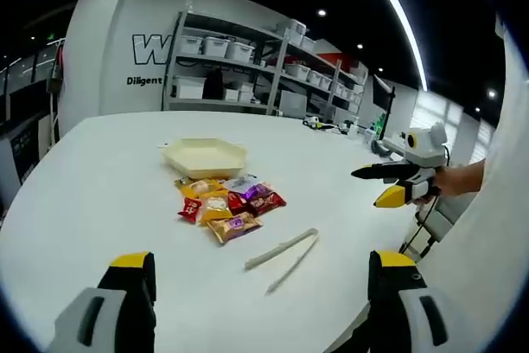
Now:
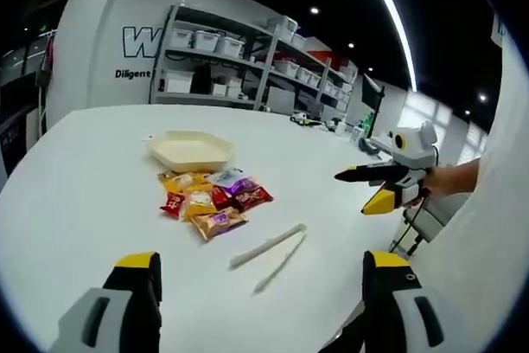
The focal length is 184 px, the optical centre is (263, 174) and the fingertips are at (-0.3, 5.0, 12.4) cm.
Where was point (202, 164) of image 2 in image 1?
[217, 171]
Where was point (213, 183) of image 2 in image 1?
[228, 189]
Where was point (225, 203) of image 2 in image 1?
[240, 208]
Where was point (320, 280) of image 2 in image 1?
[329, 282]
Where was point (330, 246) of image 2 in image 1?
[340, 249]
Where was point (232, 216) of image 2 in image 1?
[247, 221]
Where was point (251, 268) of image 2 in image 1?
[265, 270]
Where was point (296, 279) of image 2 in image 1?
[307, 280]
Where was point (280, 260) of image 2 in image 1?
[292, 263]
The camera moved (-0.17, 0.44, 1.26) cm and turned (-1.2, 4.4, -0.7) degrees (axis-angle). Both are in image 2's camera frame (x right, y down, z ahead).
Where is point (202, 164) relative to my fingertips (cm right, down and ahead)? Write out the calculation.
Same point in image 1: (217, 171)
Lens distortion: small
With the camera's turn undone = (217, 171) rotated by (1.2, -4.4, 0.7) degrees = (202, 166)
Parallax in y = 166 − 164 = 2 px, too small to triangulate
Depth by eye ≈ 35.1 cm
Right of the camera ≈ -12.0 cm
Down from the camera ≈ -1.9 cm
Offset = (right, down, depth) − fingertips = (-12.0, -1.9, 35.1) − (-0.3, 5.0, 12.4) = (-11.7, -6.9, 22.7) cm
Between the fingers? no
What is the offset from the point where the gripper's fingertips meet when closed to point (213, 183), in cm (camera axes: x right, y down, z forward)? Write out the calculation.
Same point in image 1: (228, 189)
Lens distortion: small
With the camera's turn undone = (228, 189) rotated by (1.2, -4.4, 0.7) degrees = (213, 185)
Parallax in y = 185 − 183 = 2 px, too small to triangulate
Depth by eye ≈ 32.7 cm
Right of the camera ≈ -9.2 cm
Down from the camera ≈ 1.7 cm
Offset = (right, down, depth) − fingertips = (-9.2, 1.7, 32.7) − (-0.3, 5.0, 12.4) = (-8.9, -3.3, 20.3) cm
Between the fingers? no
